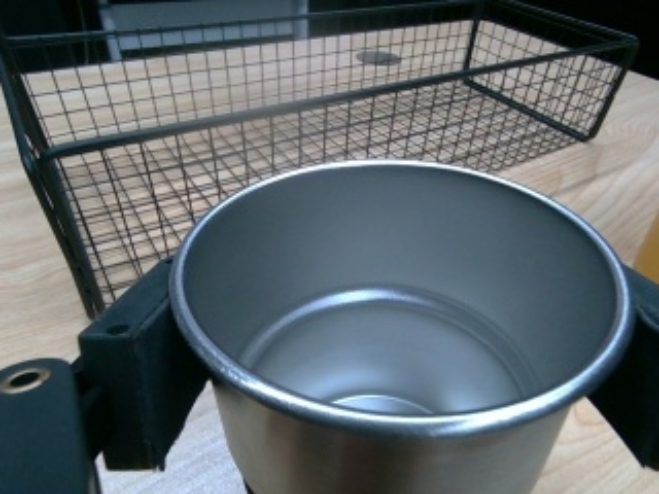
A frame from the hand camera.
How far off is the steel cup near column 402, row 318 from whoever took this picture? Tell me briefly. Around 11.9 cm.
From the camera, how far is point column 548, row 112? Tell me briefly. Looks like 39.1 cm.
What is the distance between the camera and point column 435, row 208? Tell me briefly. Its depth is about 10.6 cm.
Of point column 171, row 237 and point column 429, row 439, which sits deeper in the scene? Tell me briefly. That's point column 171, row 237.
